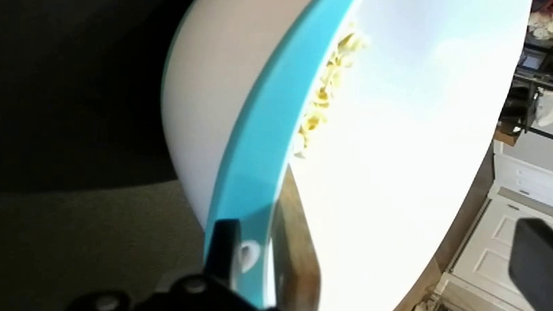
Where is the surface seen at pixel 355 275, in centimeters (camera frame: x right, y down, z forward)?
(6.0, 9.1, 37.4)

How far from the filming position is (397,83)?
1.372 ft

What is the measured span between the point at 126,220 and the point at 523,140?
149.02 inches

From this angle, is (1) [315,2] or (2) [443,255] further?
(2) [443,255]

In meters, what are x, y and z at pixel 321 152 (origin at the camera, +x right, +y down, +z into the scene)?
(0.039, -0.003, 0.431)

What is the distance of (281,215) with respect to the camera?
0.190m

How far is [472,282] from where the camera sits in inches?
166.04

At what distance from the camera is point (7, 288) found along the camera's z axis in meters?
0.296

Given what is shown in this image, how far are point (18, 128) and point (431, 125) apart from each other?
302 mm

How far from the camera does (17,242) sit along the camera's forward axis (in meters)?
0.291

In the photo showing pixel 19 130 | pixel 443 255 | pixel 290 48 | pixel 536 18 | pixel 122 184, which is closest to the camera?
pixel 290 48

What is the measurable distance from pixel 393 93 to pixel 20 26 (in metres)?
0.280

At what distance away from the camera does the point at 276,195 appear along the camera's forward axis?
18.4cm

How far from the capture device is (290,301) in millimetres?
179

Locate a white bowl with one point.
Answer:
[227, 68]

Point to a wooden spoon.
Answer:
(298, 253)

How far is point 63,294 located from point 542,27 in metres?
2.525

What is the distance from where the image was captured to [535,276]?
142 mm

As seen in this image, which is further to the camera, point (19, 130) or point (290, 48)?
point (19, 130)
